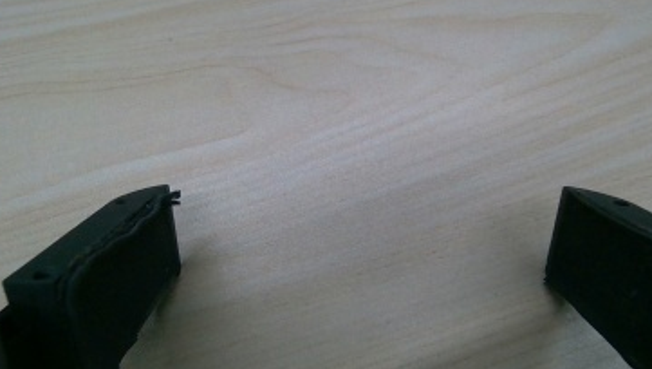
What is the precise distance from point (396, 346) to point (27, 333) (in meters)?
0.070

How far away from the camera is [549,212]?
0.342 ft

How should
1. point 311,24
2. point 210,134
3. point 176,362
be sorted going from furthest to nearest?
point 311,24 → point 210,134 → point 176,362

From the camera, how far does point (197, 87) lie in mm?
123

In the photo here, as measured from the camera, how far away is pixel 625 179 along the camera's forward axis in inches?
4.26

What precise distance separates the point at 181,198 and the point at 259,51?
5.6 cm

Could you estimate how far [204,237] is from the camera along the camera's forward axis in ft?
0.332

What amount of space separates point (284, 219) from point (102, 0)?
0.111m

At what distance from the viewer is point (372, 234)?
102mm

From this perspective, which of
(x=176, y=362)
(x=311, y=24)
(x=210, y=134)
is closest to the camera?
(x=176, y=362)

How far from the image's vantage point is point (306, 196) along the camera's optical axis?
0.349 ft

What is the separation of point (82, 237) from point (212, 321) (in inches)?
1.51

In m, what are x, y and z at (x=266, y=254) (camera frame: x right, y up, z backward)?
(-0.015, -0.018, -0.099)

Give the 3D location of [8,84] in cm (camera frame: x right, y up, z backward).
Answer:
(-10.2, 3.2, -12.4)

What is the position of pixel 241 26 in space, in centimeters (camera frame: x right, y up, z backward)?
(-2.9, 5.5, -13.5)

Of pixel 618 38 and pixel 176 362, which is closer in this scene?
pixel 176 362

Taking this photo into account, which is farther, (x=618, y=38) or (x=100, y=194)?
(x=618, y=38)

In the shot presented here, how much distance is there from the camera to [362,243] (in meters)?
0.101

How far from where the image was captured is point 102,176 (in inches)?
4.29

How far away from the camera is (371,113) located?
11.8 cm

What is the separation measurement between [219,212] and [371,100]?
0.056 meters

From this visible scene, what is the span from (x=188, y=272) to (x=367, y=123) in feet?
0.211
